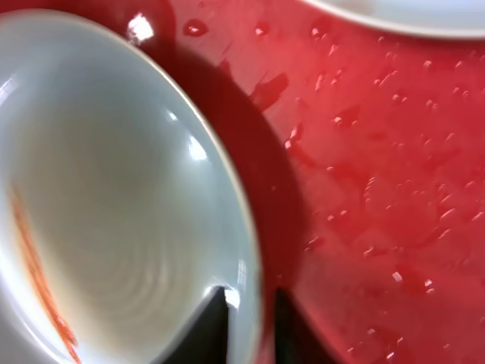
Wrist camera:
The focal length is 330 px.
From the tips of the fingers, how far forward along the approach axis is the red tray at (398, 137) (centimeters)? Use a full sentence. Answer: Projected onto the approach axis, the distance from the fingertips to the red tray at (398, 137) comes to 2.5 cm.
The plate at (82, 167): how do the jaws need to move on all three axes to get there (centimeters)? Use a full sentence. Answer: From the current fingertip position, the plate at (82, 167) is reached by moving 6.3 cm left, 2.5 cm up and 4.1 cm forward.
So is the red tray at (398, 137) left of the fingers, or right of them? Use a full sentence. Answer: In this image, the red tray at (398, 137) sits on the gripper's right.
up or down in the cam view to aim at the red tray at (398, 137)
Use a full sentence. Answer: To point straight at the red tray at (398, 137), the robot's hand shifts in its camera picture up.
